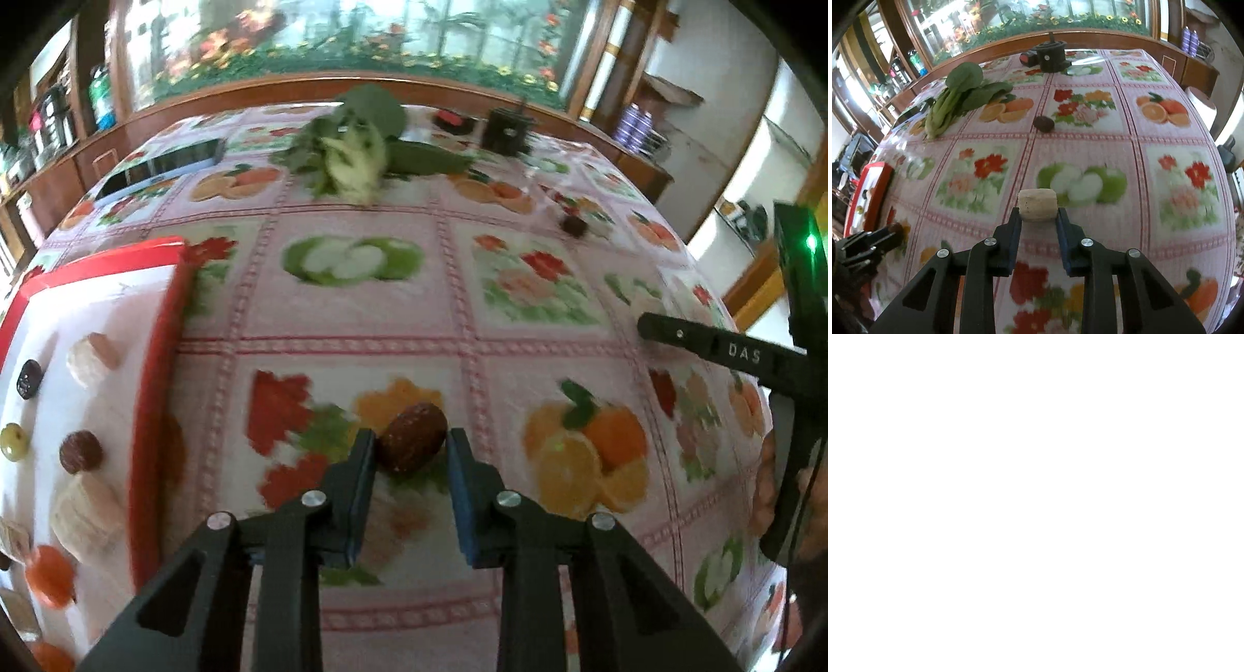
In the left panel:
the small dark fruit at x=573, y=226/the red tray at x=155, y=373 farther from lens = small dark fruit
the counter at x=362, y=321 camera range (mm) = 160
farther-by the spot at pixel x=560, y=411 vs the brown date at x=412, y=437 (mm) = 37
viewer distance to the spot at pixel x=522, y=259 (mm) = 213
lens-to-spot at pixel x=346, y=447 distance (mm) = 126
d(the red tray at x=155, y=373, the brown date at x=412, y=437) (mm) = 111
